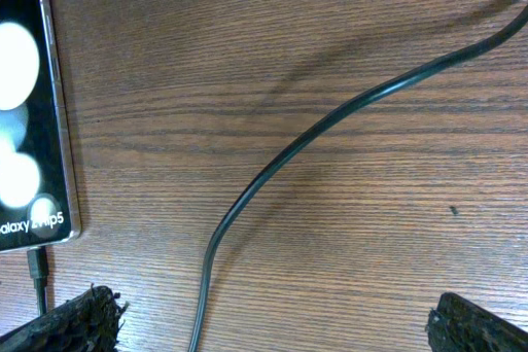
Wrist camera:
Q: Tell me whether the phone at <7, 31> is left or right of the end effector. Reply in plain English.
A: To bring the tool in line with the phone at <7, 31>, nudge it left.
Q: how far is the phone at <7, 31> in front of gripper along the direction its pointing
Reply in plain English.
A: Looking down the gripper's axis, the fingertips are behind the phone at <7, 31> by 16.5 cm.
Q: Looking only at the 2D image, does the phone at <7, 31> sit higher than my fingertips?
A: Yes.
